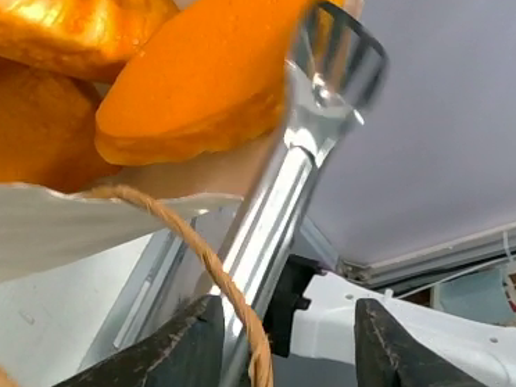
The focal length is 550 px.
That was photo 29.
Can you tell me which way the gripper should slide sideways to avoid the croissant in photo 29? right
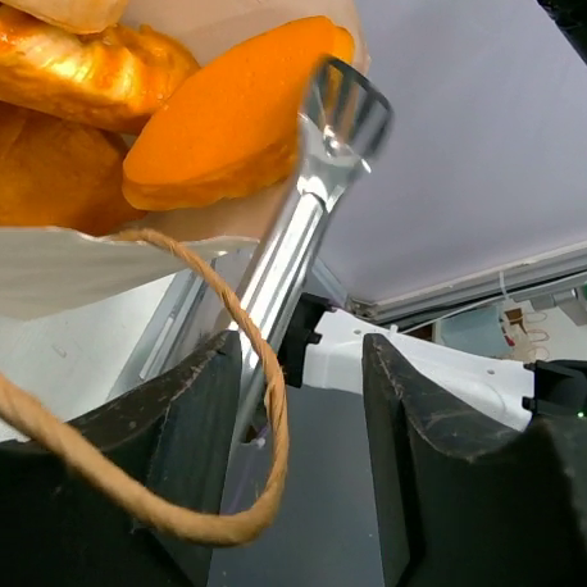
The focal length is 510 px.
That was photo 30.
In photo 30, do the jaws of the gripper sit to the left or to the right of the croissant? right
